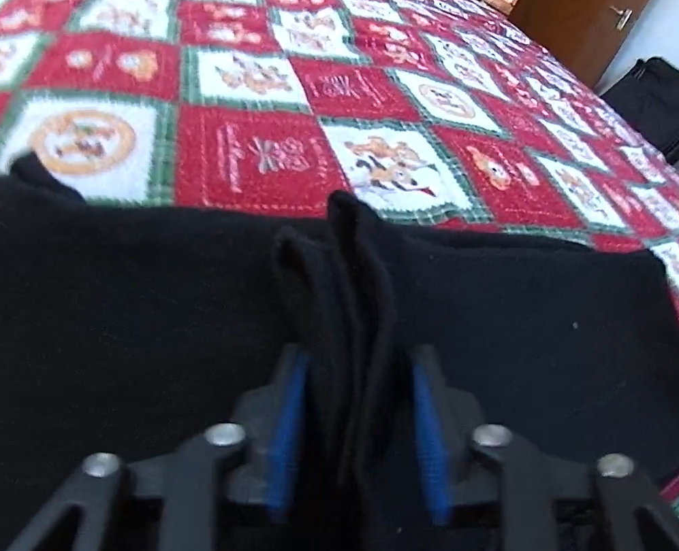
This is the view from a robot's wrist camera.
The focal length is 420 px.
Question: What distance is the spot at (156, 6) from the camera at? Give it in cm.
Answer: 30cm

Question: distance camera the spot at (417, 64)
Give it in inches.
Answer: 15in

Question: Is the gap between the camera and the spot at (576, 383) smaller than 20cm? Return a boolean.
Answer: true

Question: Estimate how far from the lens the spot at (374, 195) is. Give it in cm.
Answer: 21cm

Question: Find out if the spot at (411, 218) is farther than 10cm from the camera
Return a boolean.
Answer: true

